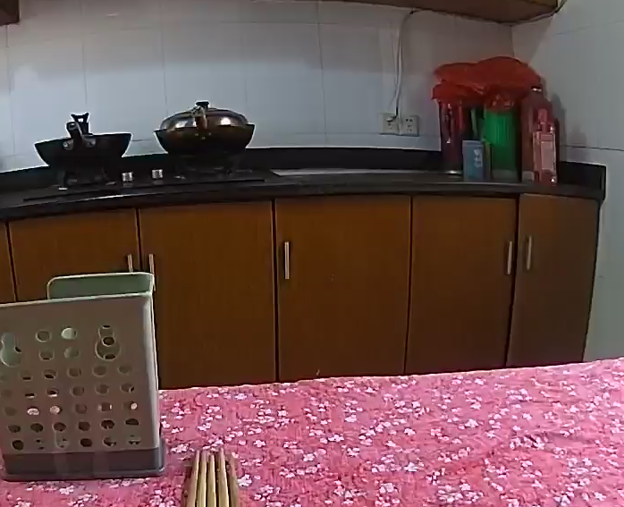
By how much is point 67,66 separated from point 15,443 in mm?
1892

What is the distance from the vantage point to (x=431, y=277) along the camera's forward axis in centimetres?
170.3

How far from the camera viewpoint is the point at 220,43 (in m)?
2.002

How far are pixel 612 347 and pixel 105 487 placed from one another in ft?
6.091

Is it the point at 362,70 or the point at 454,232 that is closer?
the point at 454,232

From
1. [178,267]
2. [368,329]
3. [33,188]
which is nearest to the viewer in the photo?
[178,267]

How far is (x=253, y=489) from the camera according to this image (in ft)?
1.193

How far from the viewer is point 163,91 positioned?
1979mm

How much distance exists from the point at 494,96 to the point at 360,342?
109.5cm

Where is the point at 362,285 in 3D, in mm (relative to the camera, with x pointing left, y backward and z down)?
(-152, -1659, 93)

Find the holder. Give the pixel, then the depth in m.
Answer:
(71, 389), 0.348 m

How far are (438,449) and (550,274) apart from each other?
1.550 metres

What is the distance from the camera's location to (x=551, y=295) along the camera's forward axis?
1.813 meters

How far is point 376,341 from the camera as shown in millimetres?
1706

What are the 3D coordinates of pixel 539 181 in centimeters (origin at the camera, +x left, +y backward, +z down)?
(-81.3, -184.6, -28.2)

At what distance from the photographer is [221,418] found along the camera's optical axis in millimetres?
470

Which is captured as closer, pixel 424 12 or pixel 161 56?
pixel 161 56

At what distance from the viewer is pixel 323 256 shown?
1.615 m
